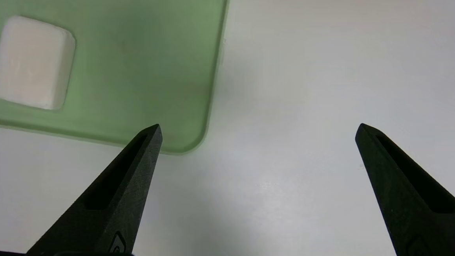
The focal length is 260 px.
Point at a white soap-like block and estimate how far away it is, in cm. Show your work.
Location: (37, 44)
Edges: (25, 104), (42, 22)
Apparent size = sqrt((42 - 25)^2 + (104 - 22)^2) = 84 px
Actual size: about 8.5 cm
Depth = focal length * actual size / apparent size = 260 * 8.5 / 84 = 26.3 cm
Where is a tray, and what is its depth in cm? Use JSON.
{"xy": [144, 67], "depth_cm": 29.0}
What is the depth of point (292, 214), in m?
0.316
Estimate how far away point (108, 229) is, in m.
0.068
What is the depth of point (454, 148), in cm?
32.9
